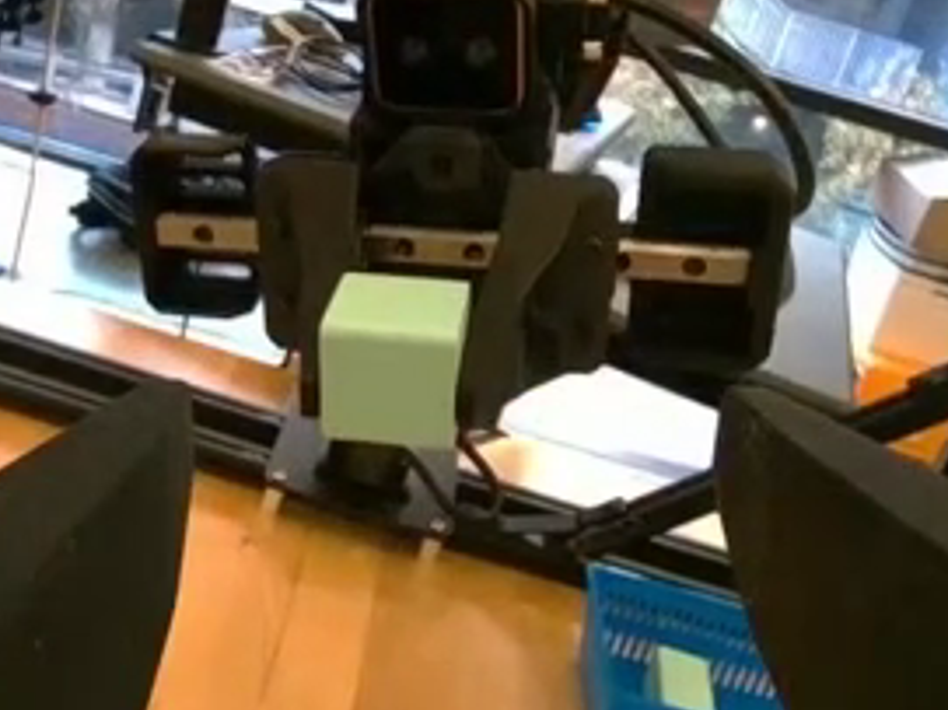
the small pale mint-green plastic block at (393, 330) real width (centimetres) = 3
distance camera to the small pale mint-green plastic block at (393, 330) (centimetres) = 26
